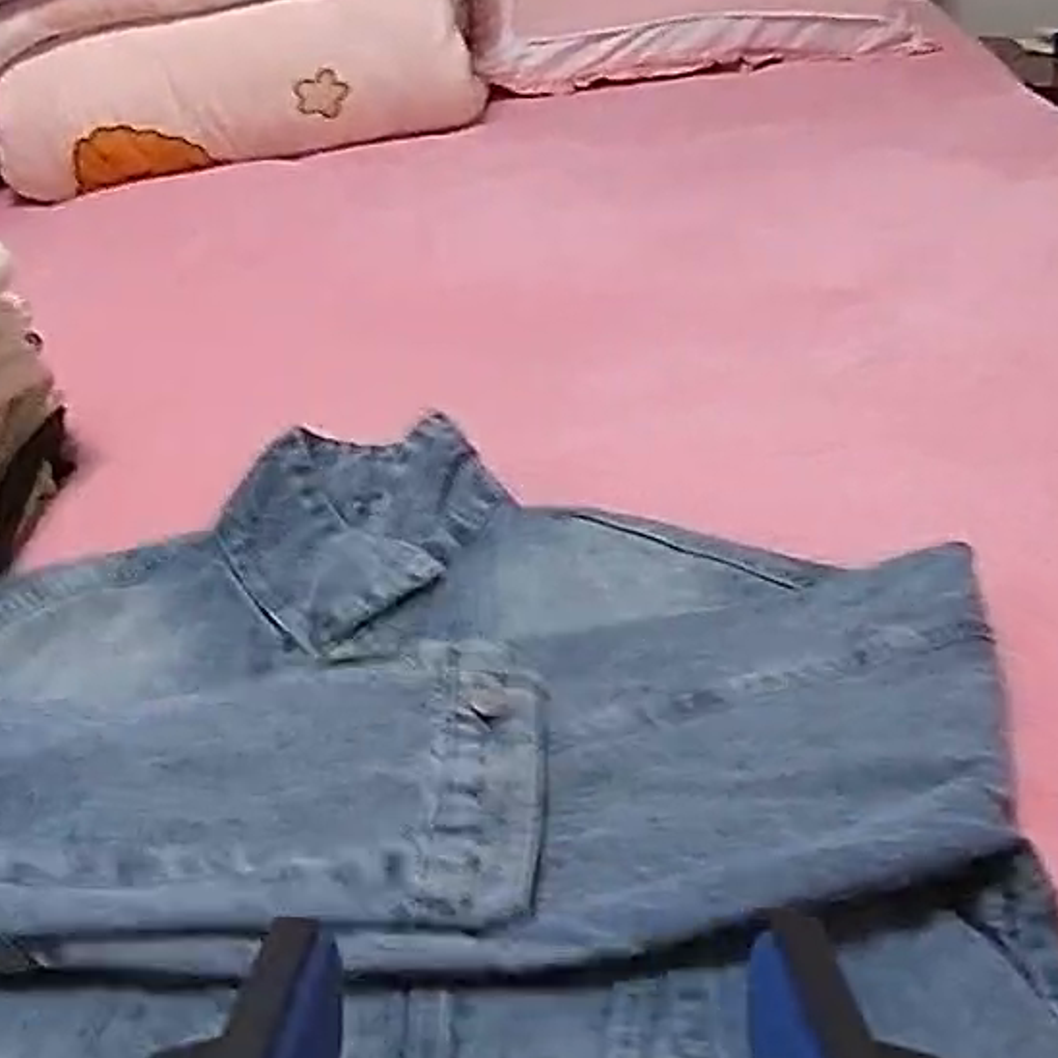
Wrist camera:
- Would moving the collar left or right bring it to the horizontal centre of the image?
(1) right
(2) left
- (1)
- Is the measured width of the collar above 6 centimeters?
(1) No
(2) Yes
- (2)
